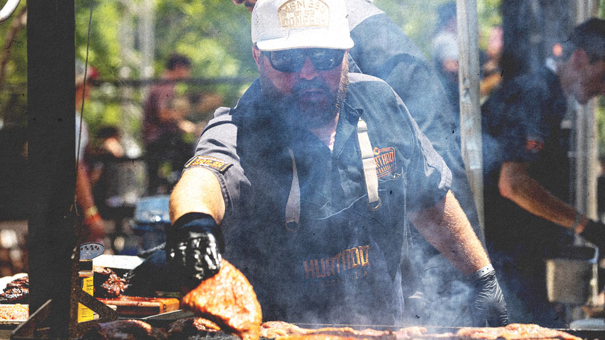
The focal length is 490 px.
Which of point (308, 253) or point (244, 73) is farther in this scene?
point (244, 73)

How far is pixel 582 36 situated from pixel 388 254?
241 cm

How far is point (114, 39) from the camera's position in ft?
50.8

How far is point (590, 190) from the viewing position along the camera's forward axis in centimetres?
485

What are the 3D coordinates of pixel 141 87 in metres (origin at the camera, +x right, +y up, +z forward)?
(-2.28, 1.17, 6.92)

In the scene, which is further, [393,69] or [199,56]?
[199,56]

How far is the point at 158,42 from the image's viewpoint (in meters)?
17.6

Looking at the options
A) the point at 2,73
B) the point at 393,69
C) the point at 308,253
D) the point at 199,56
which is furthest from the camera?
the point at 199,56

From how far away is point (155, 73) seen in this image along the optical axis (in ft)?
51.8

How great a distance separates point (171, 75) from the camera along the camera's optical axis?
6.05 meters

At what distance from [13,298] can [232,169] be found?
1560 mm

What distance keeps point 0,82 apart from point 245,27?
241cm

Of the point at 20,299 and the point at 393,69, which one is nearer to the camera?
the point at 20,299

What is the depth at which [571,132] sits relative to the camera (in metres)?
4.70

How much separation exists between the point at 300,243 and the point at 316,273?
19cm

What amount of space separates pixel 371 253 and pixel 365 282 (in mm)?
169

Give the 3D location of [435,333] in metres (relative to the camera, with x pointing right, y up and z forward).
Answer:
(0.60, -0.74, 2.21)

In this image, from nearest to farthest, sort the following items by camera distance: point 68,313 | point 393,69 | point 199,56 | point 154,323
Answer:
point 68,313 → point 154,323 → point 393,69 → point 199,56

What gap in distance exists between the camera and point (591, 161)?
4719 mm

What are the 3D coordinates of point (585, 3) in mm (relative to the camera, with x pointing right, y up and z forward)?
(2545, 1494, 4395)

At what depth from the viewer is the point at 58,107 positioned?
1.81 m

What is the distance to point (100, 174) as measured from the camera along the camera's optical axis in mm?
6090

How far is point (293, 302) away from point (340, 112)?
114 cm
